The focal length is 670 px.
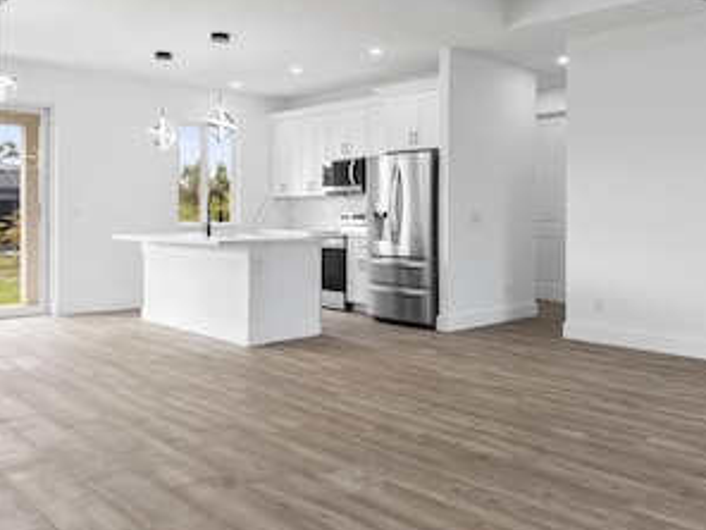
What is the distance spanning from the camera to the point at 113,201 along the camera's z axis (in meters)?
8.58

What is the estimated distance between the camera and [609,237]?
6023 mm

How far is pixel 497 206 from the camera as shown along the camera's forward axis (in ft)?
23.7

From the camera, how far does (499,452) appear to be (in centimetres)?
337

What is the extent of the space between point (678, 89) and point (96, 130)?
21.6 feet

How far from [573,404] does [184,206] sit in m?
6.59

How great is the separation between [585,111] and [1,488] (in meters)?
5.34

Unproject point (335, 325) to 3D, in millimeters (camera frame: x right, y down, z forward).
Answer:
(-157, 626, 7294)

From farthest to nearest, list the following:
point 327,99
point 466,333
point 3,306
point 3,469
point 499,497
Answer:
point 327,99, point 3,306, point 466,333, point 3,469, point 499,497

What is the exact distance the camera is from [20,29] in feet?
21.2

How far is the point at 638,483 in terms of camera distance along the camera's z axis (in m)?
2.94

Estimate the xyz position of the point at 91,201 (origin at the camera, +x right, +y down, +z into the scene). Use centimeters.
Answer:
(-310, -80, 840)

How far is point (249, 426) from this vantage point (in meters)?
3.88

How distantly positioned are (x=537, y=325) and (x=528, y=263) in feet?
3.13

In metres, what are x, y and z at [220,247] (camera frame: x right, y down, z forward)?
(-1.18, -0.19, 6.31)

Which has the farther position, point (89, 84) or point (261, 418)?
point (89, 84)

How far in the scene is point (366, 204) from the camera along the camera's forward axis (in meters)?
8.25

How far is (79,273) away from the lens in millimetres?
8346

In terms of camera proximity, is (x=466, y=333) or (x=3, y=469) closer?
(x=3, y=469)

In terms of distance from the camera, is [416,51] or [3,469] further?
[416,51]

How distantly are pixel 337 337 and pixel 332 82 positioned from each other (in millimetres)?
3920

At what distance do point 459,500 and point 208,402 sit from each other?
205 centimetres

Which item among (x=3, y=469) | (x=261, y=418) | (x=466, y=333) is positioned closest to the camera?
(x=3, y=469)
